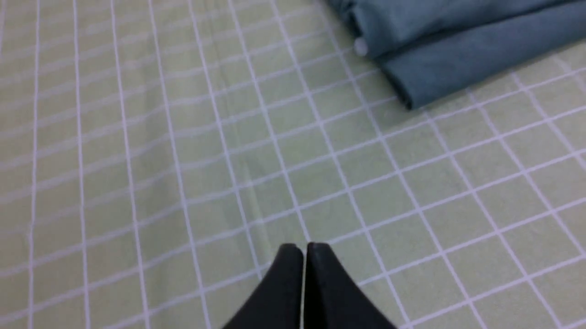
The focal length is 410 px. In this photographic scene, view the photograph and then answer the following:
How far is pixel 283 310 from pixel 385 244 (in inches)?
10.59

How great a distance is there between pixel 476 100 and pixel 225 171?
9.79 inches

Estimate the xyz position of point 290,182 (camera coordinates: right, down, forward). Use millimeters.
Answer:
(-4, 11, 377)

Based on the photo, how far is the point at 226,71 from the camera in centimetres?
45.6

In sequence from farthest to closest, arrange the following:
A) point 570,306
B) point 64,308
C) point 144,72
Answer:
point 144,72 → point 64,308 → point 570,306

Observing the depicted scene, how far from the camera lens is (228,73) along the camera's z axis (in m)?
0.45

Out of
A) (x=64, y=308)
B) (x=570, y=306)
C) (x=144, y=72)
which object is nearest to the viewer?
(x=570, y=306)

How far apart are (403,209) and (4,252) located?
0.36 meters

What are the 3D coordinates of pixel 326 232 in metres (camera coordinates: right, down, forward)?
(0.026, 0.053, 0.347)

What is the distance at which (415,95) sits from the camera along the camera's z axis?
38.3cm

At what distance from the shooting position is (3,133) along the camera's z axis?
446 millimetres

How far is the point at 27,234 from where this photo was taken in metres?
0.38

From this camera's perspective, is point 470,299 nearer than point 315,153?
Yes

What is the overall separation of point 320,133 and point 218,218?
0.13 metres

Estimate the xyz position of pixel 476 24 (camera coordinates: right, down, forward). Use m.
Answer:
(0.173, -0.139, 0.395)

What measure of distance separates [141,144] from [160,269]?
0.450ft

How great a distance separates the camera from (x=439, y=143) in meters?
0.38

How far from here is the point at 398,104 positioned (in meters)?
0.41

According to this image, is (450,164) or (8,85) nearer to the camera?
(450,164)

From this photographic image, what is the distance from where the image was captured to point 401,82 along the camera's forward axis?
38.6 centimetres

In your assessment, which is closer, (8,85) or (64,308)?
(64,308)

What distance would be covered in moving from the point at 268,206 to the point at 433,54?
0.21 m

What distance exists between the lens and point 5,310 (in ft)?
1.13
